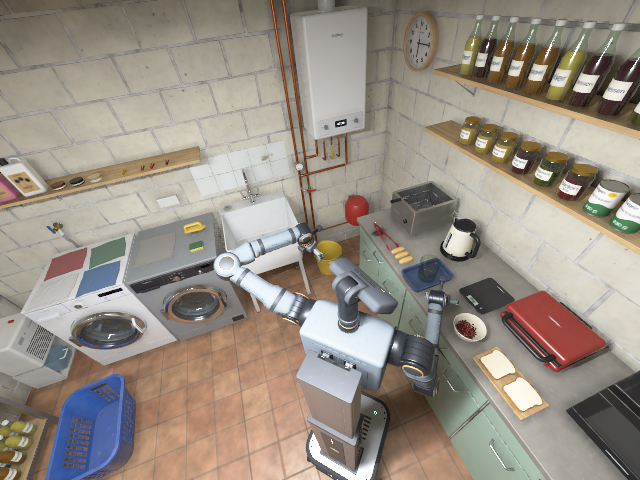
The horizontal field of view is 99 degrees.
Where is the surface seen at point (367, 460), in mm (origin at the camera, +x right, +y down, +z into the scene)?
(263, 1222, 1507)

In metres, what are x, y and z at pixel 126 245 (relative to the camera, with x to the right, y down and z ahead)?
(-1.494, 0.042, 2.100)

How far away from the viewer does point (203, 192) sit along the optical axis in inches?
87.28

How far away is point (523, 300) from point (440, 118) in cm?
118.6

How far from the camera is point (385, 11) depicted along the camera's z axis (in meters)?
1.841

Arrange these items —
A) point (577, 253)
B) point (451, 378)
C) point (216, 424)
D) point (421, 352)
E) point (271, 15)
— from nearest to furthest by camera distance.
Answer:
point (421, 352) → point (577, 253) → point (451, 378) → point (271, 15) → point (216, 424)

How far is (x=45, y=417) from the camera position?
1.906 m

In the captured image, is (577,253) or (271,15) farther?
(271,15)

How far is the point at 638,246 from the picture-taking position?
851 mm

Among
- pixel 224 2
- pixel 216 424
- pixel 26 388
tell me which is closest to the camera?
pixel 224 2

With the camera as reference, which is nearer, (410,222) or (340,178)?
(410,222)

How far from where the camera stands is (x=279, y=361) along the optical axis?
2198 millimetres

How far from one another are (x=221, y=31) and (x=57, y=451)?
2743 millimetres

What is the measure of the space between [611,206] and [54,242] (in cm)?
323.5

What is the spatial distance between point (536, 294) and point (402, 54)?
1752 mm

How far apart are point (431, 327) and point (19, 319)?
2.873m

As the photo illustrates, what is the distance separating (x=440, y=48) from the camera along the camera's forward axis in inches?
62.80

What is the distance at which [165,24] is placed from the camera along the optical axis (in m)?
1.529

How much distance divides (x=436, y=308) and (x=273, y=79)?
1.775m

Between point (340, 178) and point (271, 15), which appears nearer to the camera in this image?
point (271, 15)

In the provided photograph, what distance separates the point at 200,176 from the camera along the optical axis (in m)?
2.126

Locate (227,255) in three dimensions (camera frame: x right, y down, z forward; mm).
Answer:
(-334, 56, 981)

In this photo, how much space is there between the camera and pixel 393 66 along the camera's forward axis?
81.16 inches
